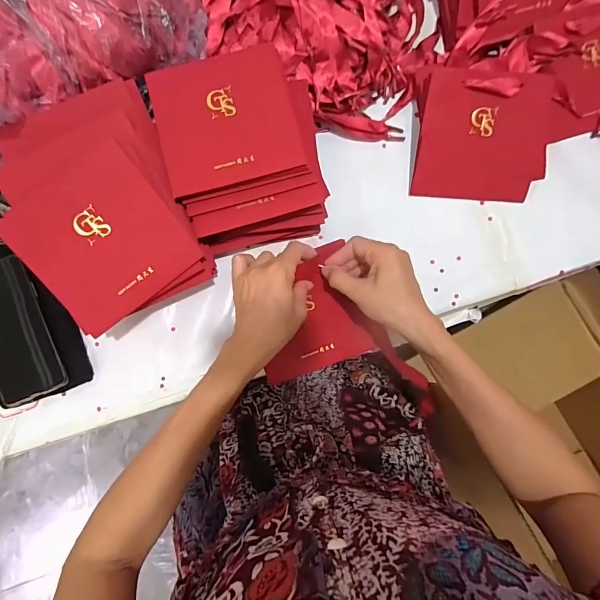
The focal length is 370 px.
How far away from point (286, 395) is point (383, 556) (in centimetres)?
33.9

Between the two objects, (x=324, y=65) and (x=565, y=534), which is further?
(x=324, y=65)

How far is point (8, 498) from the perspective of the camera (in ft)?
3.69

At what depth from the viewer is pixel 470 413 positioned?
388 mm

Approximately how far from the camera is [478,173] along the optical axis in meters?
0.48

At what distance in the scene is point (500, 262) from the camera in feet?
1.60

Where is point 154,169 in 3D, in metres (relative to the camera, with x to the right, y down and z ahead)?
(-0.149, -0.132, 0.366)

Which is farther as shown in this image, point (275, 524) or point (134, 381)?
point (134, 381)

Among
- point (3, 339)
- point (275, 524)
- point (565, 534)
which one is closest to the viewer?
point (275, 524)

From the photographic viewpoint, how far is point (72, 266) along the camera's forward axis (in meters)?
0.34

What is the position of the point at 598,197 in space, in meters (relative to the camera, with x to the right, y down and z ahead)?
(0.367, -0.128, 0.506)

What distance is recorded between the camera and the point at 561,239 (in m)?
0.50

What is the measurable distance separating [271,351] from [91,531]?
0.700 ft

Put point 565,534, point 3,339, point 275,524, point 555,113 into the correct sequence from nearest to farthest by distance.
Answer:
point 275,524
point 565,534
point 3,339
point 555,113

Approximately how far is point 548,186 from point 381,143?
0.21 metres

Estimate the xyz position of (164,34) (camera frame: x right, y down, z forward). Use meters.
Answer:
(-0.140, -0.270, 0.370)

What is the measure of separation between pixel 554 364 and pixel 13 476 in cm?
154.4

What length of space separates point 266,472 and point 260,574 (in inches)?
7.49

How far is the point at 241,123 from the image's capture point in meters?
0.39

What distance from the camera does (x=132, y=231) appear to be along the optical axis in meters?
0.36

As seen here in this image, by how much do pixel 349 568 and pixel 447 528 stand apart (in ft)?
0.23

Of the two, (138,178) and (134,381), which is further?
(134,381)

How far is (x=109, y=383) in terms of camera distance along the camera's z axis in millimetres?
444
